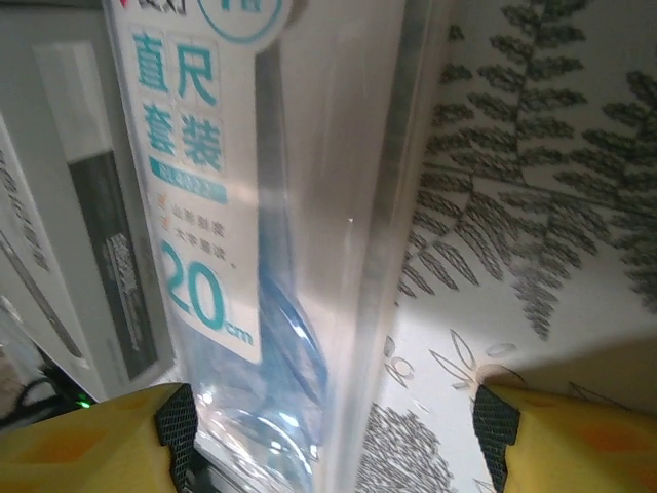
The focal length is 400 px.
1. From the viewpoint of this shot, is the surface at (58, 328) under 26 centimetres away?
yes
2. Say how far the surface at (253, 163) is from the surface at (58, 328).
11.0 centimetres
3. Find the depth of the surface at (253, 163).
9.5 centimetres
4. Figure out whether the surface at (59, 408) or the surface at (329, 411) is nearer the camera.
the surface at (329, 411)
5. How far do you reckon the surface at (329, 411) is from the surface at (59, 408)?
24.7 centimetres
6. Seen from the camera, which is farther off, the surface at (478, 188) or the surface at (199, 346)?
the surface at (199, 346)
